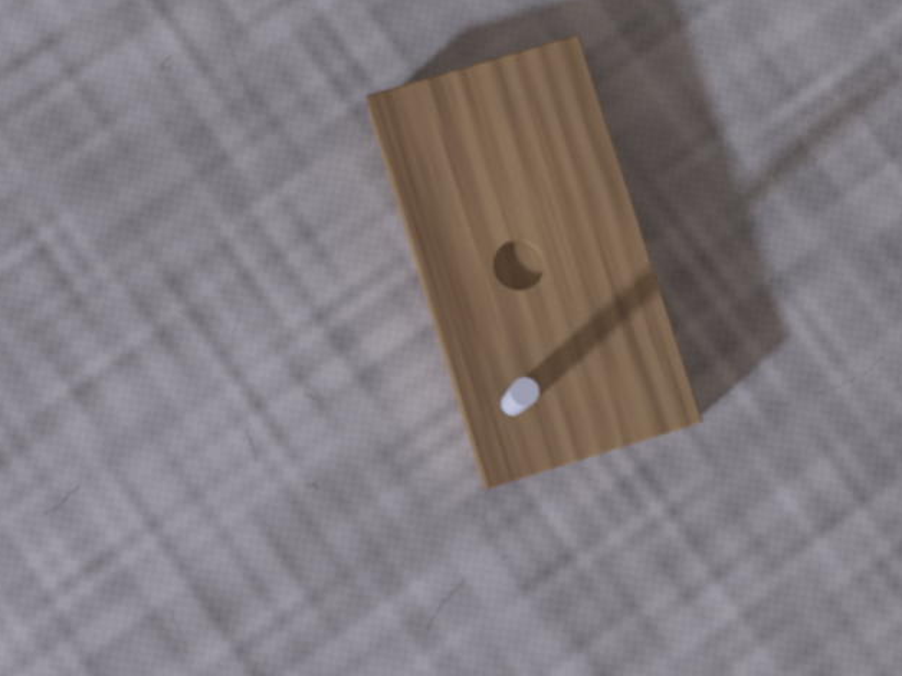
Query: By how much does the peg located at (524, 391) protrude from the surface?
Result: 4 centimetres.
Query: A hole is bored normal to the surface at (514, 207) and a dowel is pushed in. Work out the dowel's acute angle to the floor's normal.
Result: 0°.
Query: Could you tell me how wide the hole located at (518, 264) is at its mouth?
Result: 1 centimetre.
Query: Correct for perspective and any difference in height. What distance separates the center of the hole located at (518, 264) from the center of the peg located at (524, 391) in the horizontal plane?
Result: 3 centimetres.
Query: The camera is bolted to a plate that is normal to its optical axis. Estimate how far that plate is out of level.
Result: 6°.
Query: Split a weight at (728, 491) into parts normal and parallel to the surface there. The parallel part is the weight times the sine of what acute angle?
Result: 0°.
